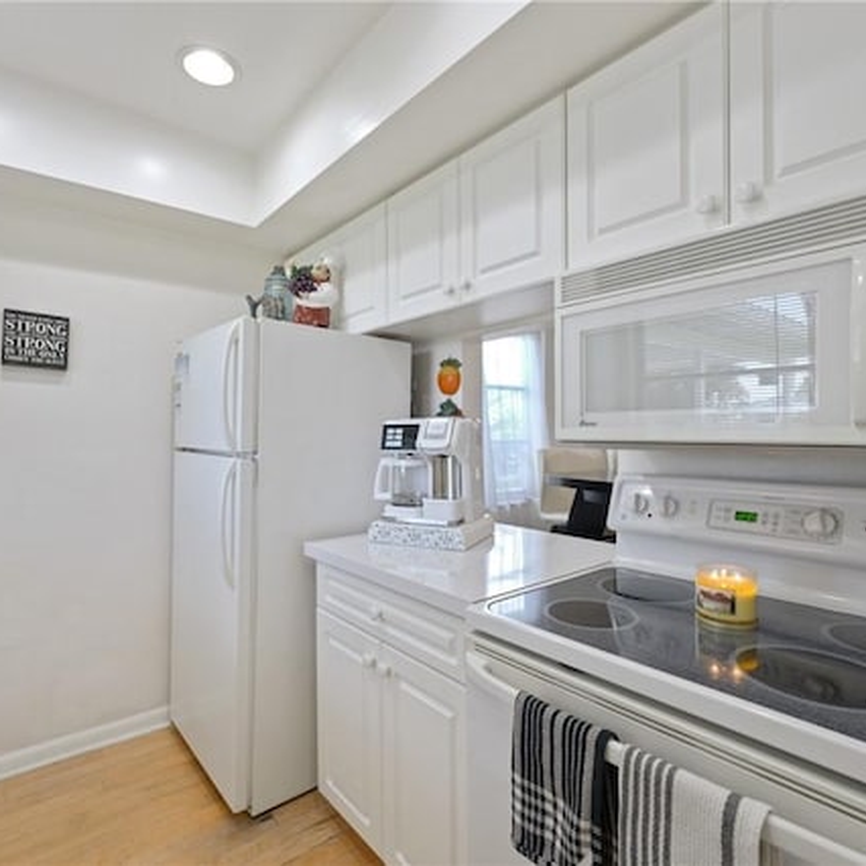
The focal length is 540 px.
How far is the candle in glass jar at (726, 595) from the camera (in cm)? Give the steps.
Edge pixels: (695, 595), (758, 595)
Physical span ≈ 12.1 cm
Span in the image = 758 - 695 = 63 px
Distance = focal length × physical span / span in the image = 540 × 12.1 / 63 = 103.7 cm
